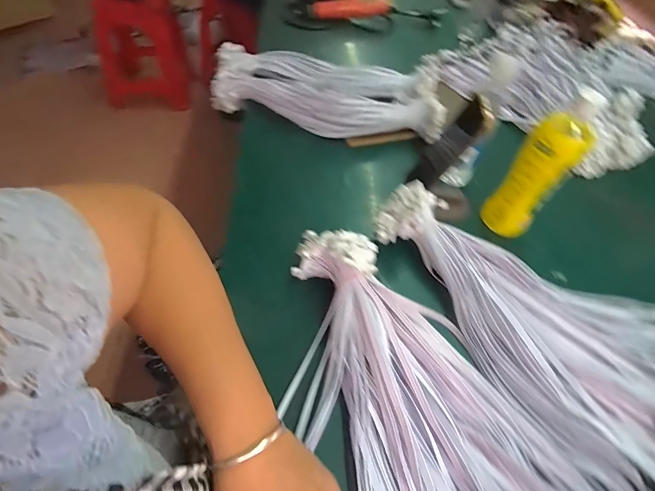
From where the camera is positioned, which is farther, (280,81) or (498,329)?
(280,81)

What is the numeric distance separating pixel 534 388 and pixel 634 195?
632 mm

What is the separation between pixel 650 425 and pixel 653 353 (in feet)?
0.328

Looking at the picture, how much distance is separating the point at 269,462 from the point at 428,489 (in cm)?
15.4

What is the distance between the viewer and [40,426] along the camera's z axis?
0.495 feet

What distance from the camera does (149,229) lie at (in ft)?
0.932

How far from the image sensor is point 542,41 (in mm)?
913

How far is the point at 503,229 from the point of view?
0.524 meters

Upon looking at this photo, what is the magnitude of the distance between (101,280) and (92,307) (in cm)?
1.9

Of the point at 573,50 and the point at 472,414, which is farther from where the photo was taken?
the point at 573,50

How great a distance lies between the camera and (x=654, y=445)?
1.163 feet

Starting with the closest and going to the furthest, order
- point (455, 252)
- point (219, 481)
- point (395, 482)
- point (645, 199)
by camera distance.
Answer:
point (219, 481)
point (395, 482)
point (455, 252)
point (645, 199)

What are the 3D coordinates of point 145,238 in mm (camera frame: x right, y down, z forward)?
(-140, -5, 281)

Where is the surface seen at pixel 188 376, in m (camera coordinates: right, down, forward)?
(-0.101, 0.096, 0.267)

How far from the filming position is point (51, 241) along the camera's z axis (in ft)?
0.604

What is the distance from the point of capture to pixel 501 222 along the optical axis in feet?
1.703

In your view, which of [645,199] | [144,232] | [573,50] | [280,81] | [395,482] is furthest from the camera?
[573,50]

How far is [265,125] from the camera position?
2.305 ft

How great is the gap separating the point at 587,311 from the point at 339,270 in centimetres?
31.5

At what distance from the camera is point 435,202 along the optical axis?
480mm

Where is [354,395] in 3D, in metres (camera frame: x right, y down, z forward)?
(0.026, 0.143, 0.347)

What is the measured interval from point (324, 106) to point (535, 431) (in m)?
0.544

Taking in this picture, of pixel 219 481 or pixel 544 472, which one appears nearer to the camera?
pixel 219 481
